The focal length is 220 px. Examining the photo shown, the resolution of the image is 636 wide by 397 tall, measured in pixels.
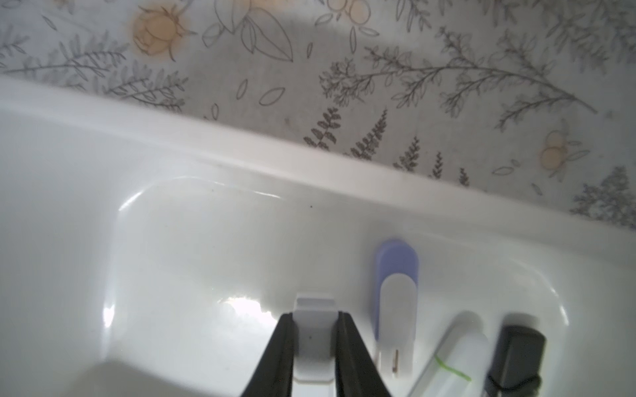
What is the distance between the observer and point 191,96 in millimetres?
100

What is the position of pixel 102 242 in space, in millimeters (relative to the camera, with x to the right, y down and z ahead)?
(-97, 19, 102)

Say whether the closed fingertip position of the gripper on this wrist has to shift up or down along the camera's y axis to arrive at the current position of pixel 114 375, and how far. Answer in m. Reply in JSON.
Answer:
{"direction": "down", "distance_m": 0.032}

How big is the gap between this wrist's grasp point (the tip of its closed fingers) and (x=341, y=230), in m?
0.039

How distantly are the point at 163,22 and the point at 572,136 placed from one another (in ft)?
0.614

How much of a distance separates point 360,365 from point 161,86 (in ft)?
0.419

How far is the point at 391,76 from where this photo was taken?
0.098m

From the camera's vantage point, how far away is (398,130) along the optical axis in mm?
100

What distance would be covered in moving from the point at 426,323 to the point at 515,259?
0.164 feet

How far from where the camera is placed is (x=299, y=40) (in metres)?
0.097

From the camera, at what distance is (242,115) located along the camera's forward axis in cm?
10.0

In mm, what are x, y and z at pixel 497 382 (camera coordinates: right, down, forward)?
(87, 82, 106)

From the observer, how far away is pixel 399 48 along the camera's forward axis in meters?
0.096

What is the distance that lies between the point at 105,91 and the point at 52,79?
24mm

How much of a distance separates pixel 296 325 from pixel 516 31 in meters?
0.146

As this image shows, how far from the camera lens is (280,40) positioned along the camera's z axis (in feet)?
0.317

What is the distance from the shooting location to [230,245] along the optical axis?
104 mm

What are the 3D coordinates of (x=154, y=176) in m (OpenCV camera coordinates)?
(-0.072, -0.009, 0.100)

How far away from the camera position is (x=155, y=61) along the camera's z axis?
9.8 centimetres

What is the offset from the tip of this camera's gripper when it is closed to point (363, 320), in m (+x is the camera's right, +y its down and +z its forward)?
(0.023, 0.004, 0.012)

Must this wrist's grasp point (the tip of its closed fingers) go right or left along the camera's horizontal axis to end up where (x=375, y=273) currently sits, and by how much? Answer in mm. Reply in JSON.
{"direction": "right", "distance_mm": 27}

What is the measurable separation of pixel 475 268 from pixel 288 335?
89 millimetres
